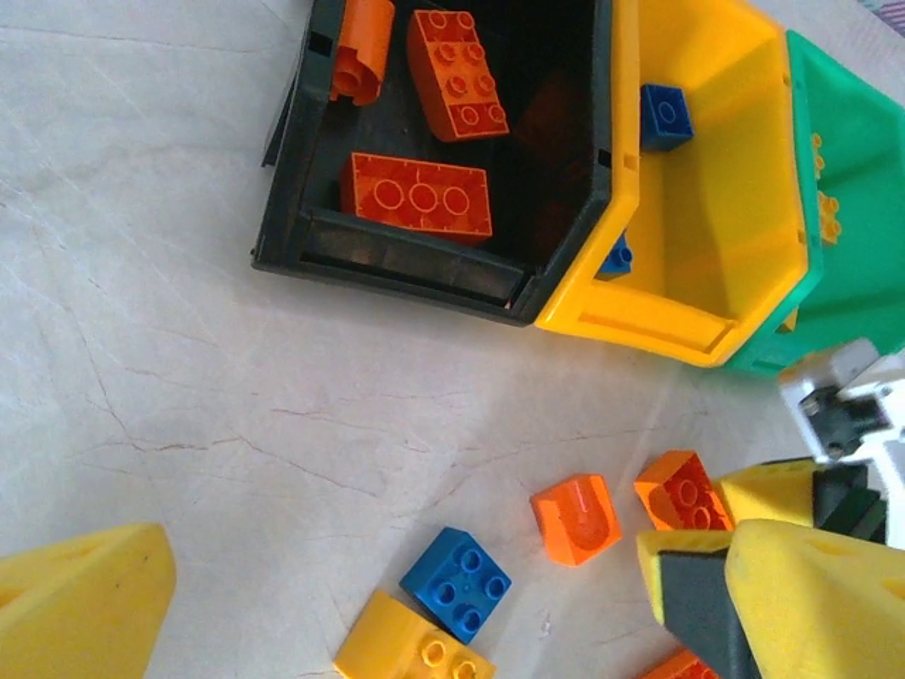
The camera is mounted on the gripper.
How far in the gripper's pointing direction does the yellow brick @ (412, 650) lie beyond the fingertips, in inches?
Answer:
2.7 inches
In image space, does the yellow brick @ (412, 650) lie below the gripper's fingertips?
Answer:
yes
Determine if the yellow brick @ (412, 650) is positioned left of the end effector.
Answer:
yes
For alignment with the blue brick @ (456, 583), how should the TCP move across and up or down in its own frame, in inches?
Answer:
right by 0.2 inches and down by 4.4 inches
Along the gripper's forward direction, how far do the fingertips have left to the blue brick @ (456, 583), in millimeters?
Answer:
88 millimeters
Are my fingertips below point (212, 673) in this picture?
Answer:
no
